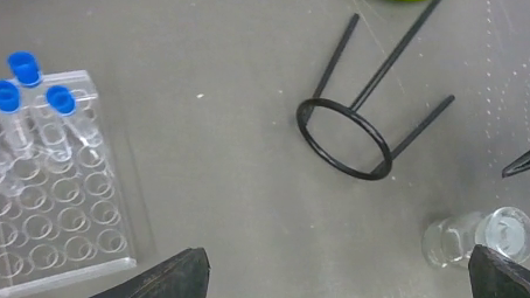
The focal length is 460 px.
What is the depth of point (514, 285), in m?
0.110
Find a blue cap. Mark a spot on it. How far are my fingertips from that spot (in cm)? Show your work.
Where the fingertips would meet: at (336, 259), depth ≈ 14.9 cm
Blue cap: at (5, 94), depth ≈ 23.8 cm
Ahead = object depth − fingertip depth = 23.8 − 14.9 = 8.9 cm
Right of the fingertips ≈ -17.4 cm
Down from the fingertips ≈ -7.5 cm
Distance = √(ahead² + right² + down²) = √(8.9² + (-17.4)² + (-7.5)²) = 20.9 cm
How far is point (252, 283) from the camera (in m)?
0.337
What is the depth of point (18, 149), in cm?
29.0
